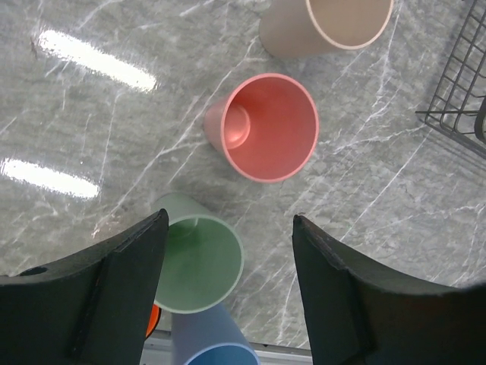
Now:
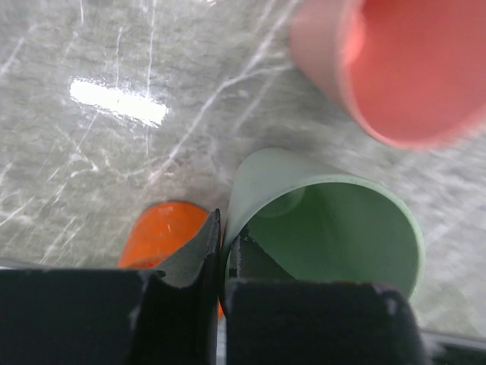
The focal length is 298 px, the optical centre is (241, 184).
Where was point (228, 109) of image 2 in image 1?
[163, 169]
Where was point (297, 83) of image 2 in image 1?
[210, 153]
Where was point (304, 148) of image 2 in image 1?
[218, 198]
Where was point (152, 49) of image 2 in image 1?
[111, 128]
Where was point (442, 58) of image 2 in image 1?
[284, 139]
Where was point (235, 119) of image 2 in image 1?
[168, 177]
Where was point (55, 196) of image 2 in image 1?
[14, 237]
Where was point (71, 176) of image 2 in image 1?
[33, 219]
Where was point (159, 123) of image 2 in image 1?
[112, 179]
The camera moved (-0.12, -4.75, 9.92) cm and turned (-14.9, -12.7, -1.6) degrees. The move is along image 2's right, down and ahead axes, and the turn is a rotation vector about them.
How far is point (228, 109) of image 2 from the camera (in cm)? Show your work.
In image 1: (163, 169)
Lens distortion: small
With the camera's turn undone = (163, 169) rotated by (14.9, 12.7, 1.6) degrees = (231, 89)
Parallax in y = 89 - 109 = -20 px
Pixels from centre = 89 - 184 = -95 px
Depth = (focal length × move down - pixels from centre × move ahead) / parallax = (298 × (-4.75) - (-95) × 9.92) / (-20) = (-1415.5 - (-942.4)) / (-20) = -473.1 / (-20) = 23.7 cm
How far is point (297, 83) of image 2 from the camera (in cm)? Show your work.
In image 1: (210, 153)
Lens distortion: small
With the camera's turn undone = (210, 153) rotated by (14.9, 12.7, 1.6) degrees = (279, 70)
Parallax in x = 279 - 297 = -18 px
Pixels from centre = 279 - 241 = 38 px
Depth = (focal length × move right - pixels from centre × move ahead) / parallax = (298 × (-0.12) - 38 × 9.92) / (-18) = (-35.76 - 376.96) / (-18) = -412.72 / (-18) = 22.9 cm
